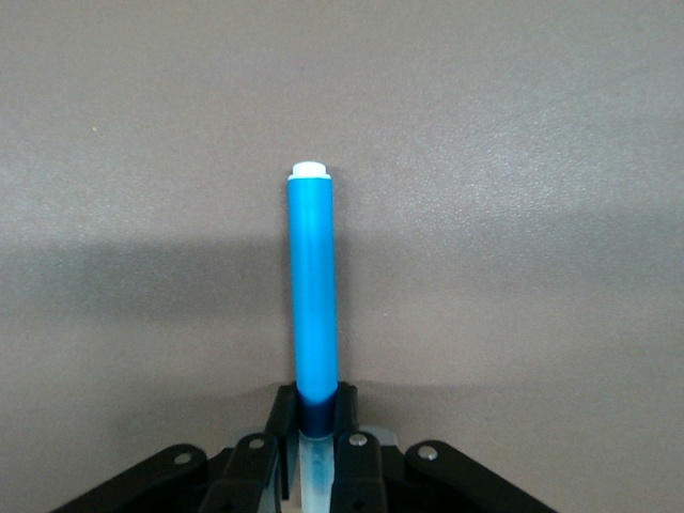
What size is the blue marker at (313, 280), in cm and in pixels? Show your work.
Real size ≈ 9.8 cm
Endpoints: (308, 161), (320, 437)
Size in pixels = √((320 − 308)² + (437 − 161)²) = 276 px
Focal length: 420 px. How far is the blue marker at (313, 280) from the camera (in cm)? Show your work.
Depth = focal length × real size ÷ size in pixels = 420 × 9.8 ÷ 276 = 14.9 cm
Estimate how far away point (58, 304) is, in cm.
15.6
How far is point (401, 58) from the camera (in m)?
0.15
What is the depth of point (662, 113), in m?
0.15
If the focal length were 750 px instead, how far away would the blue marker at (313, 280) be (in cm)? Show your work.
Depth = focal length × real size ÷ size in pixels = 750 × 9.8 ÷ 276 = 26.6 cm
